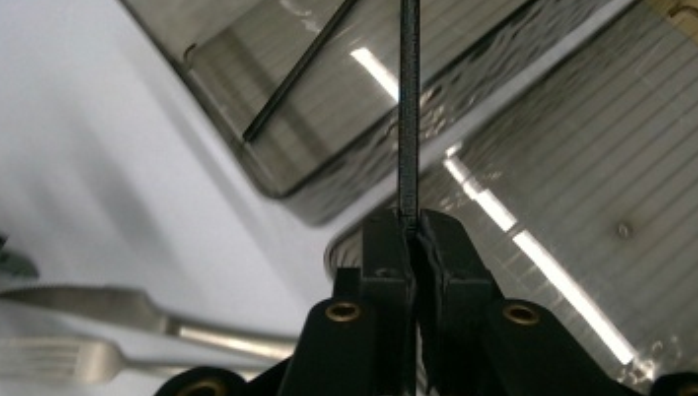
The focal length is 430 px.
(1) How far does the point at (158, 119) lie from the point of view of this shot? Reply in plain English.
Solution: The estimated depth of the point at (158, 119) from the camera is 11 inches.
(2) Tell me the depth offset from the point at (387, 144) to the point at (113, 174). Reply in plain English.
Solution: Depth-wise, the point at (113, 174) exceeds the point at (387, 144) by 3 inches.
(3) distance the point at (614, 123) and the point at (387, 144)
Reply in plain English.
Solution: The segment joining the point at (614, 123) and the point at (387, 144) has a length of 5 inches.
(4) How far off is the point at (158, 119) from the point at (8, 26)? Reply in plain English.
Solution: As the crow flies, the point at (8, 26) to the point at (158, 119) is 6 inches.
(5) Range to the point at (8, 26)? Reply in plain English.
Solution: Looking through the camera, the point at (8, 26) is about 13 inches away.
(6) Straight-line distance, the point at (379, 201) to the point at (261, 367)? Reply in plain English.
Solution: Going straight from the point at (379, 201) to the point at (261, 367) covers 4 inches.
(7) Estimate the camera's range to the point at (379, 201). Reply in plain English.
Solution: Judging by eye, the point at (379, 201) is 10 inches from the camera.
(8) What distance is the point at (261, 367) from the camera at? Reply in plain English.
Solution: The depth of the point at (261, 367) is 9 inches.
